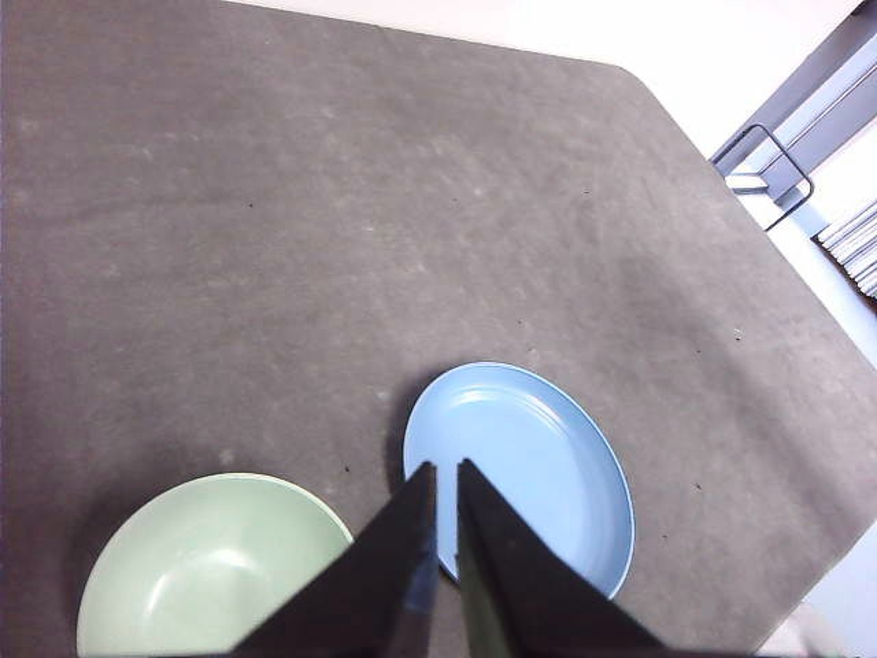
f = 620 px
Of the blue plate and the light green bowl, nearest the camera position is the light green bowl.
